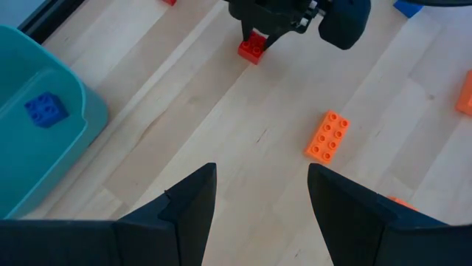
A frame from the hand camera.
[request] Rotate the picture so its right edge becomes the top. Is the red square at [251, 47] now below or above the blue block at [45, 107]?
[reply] Above.
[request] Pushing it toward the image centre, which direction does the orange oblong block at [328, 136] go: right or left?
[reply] Left.
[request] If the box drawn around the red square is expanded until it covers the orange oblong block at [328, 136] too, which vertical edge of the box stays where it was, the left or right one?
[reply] Left.
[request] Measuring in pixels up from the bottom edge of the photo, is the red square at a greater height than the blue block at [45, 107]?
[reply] Yes.
